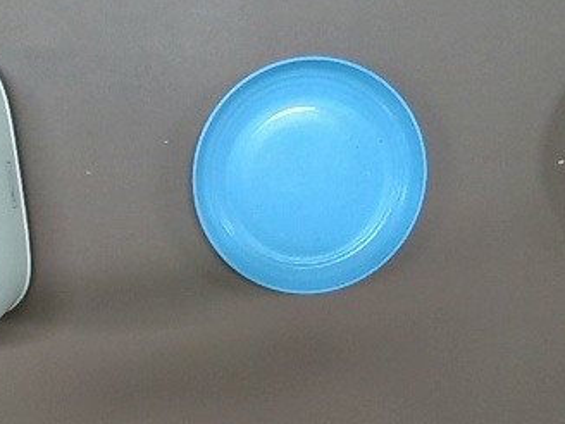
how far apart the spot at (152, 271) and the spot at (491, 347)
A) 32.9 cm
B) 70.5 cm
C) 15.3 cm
A
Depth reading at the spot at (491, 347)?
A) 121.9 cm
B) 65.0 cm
B
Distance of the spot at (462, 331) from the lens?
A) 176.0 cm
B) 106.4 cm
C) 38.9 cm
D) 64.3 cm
D
